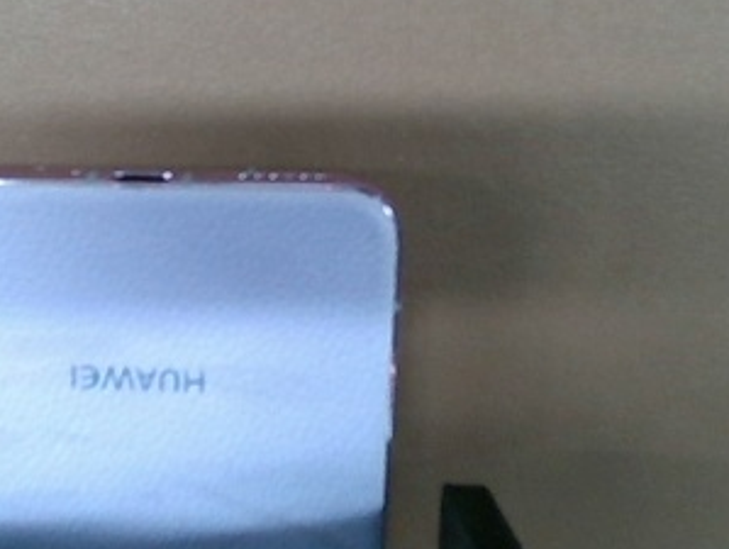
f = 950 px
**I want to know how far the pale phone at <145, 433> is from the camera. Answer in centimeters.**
12.9 centimeters

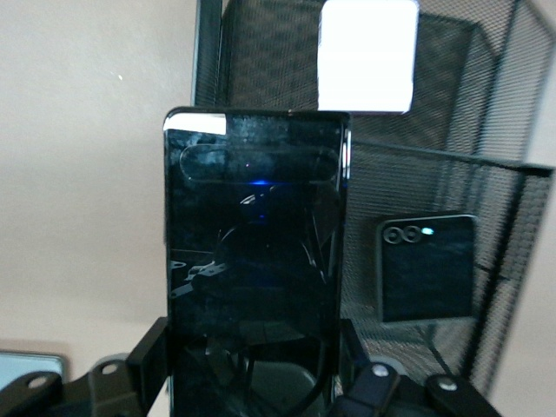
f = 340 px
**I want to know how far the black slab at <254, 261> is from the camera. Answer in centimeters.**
13.7 centimeters

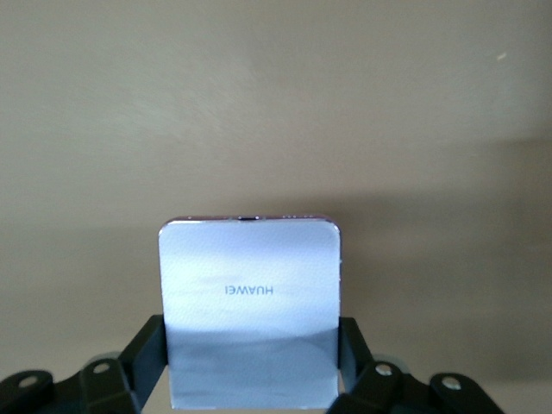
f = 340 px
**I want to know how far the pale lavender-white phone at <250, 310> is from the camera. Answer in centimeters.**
14.0 centimeters

